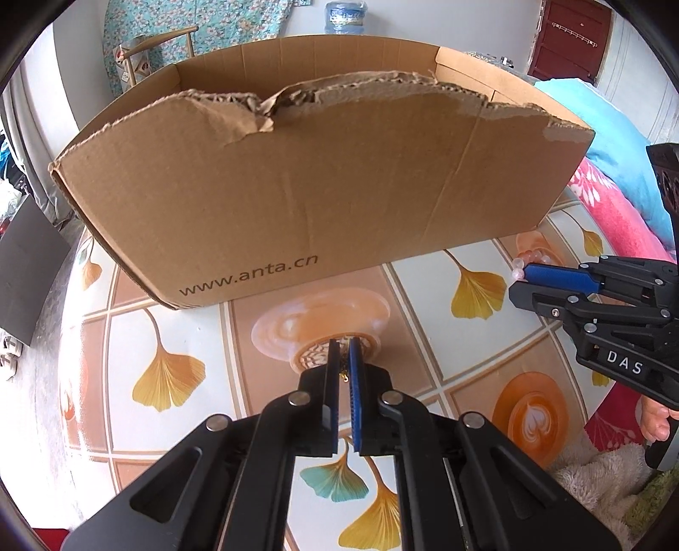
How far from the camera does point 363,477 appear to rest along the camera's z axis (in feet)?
0.317

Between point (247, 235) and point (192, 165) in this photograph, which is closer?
point (192, 165)

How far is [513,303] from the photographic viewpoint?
0.145 m

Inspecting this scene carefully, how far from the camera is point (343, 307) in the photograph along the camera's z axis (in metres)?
0.142

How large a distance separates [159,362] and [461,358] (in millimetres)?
168

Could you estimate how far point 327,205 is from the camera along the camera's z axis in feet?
0.334

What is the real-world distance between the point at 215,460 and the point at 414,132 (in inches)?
4.56

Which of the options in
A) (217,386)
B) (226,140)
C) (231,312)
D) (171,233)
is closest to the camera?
(226,140)

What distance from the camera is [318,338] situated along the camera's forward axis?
13.2 cm

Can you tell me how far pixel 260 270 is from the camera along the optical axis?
0.125m

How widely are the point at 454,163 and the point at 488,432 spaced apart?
103mm

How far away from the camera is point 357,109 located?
6.7 centimetres

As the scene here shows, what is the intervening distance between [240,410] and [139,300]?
0.102 meters

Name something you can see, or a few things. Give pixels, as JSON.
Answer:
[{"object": "thin gold chain", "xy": [342, 374]}]

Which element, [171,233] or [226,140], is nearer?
[226,140]

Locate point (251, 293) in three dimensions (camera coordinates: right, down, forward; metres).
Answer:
(-0.050, 0.004, 0.141)

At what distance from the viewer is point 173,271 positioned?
0.104 meters

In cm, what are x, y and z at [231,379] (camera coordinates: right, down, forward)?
(-5.5, 4.7, 11.8)
